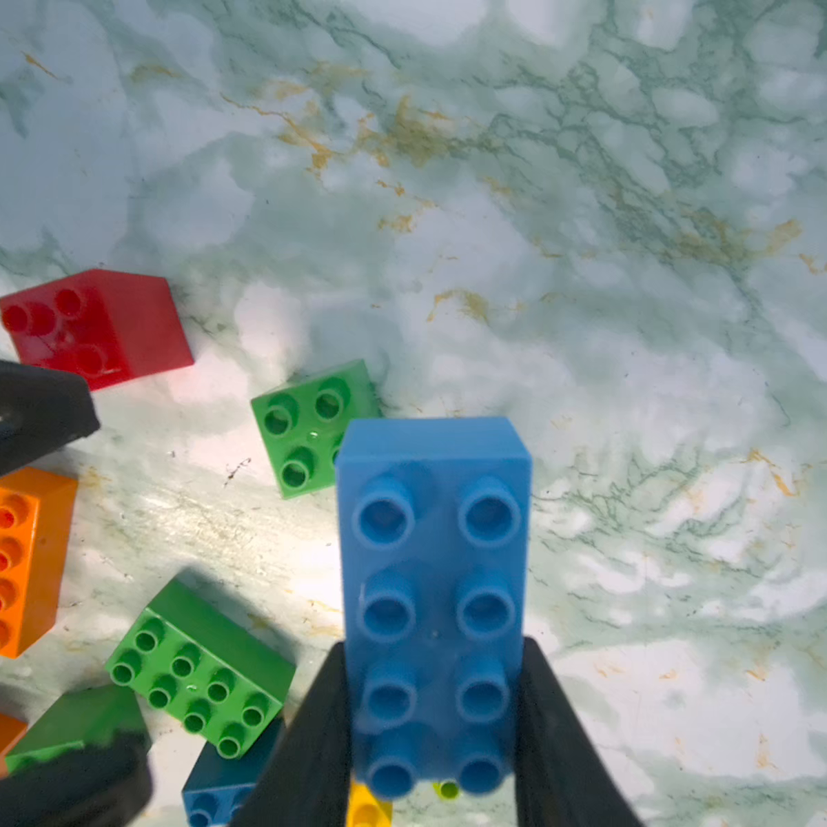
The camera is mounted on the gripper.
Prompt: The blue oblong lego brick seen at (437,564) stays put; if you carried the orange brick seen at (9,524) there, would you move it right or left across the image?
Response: right

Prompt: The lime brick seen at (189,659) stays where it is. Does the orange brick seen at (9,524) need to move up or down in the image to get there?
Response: down

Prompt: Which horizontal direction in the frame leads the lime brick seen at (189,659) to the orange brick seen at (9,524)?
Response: left

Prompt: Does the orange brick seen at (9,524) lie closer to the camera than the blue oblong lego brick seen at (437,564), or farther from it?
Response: farther

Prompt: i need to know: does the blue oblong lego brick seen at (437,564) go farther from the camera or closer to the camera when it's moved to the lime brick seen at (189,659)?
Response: farther

